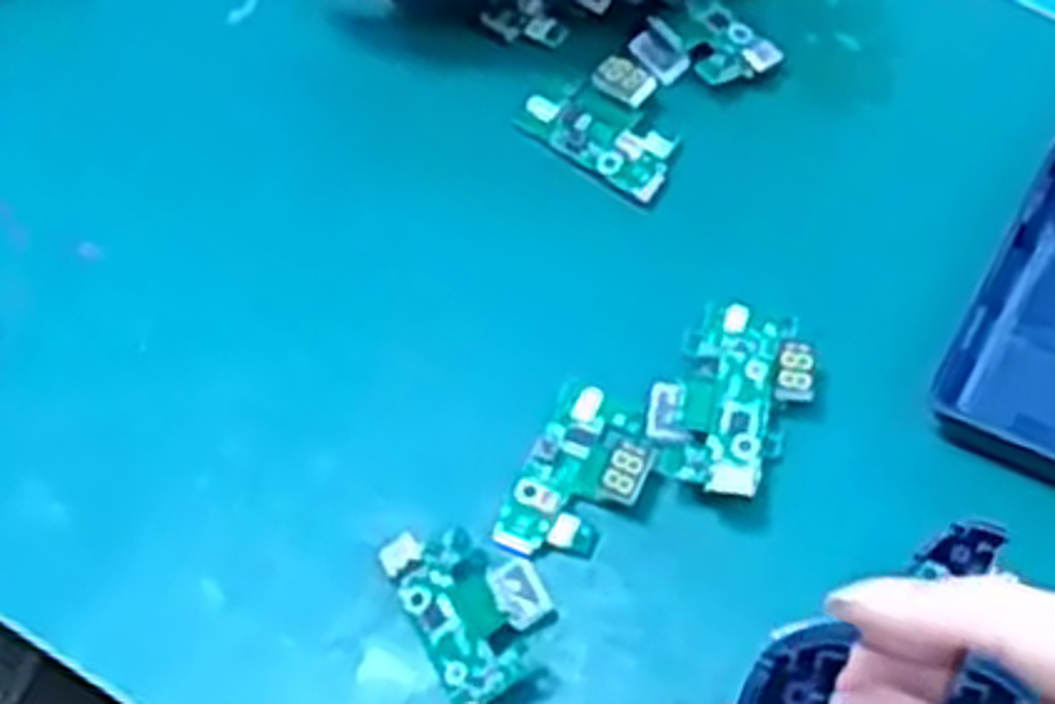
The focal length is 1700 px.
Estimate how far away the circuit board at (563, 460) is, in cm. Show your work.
Edges: (604, 389), (516, 554)
Real span ≈ 3.9 cm
Apparent span = sqrt((604 - 516)^2 + (554 - 389)^2) = 187 px
Distance from the camera = focal length * real span / apparent span = 1700 * 3.9 / 187 = 35.5 cm
